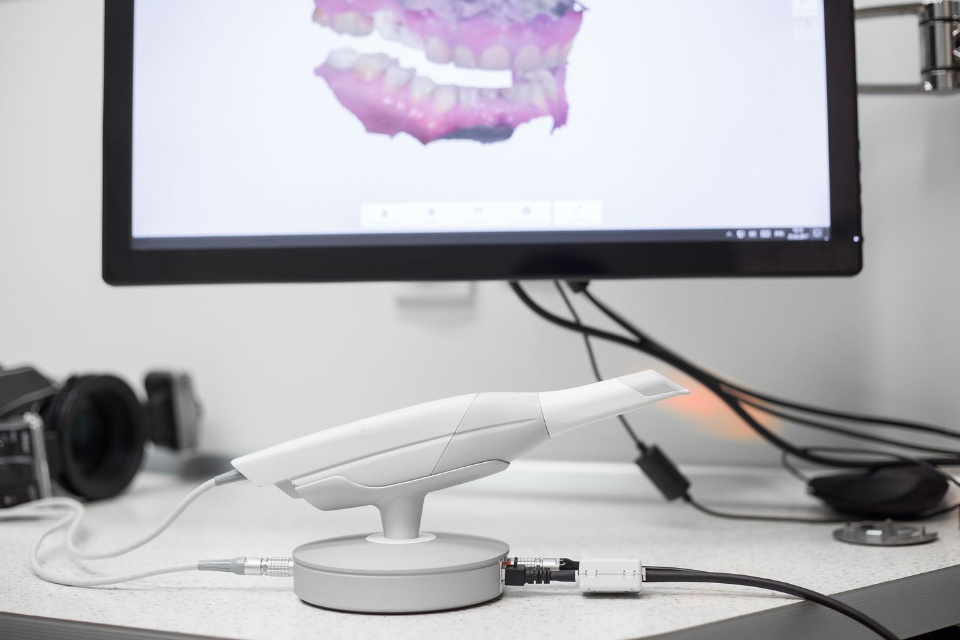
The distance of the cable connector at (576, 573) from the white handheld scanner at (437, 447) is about 113 mm.
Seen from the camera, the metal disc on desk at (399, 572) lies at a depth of 652 mm.
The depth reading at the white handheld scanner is 685 mm.
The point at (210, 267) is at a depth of 824 mm.
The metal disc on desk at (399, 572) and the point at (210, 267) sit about 288 mm from each other.
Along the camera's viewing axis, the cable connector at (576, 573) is 693 mm out.
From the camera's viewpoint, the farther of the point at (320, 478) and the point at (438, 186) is the point at (438, 186).
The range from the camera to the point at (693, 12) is 821 mm.
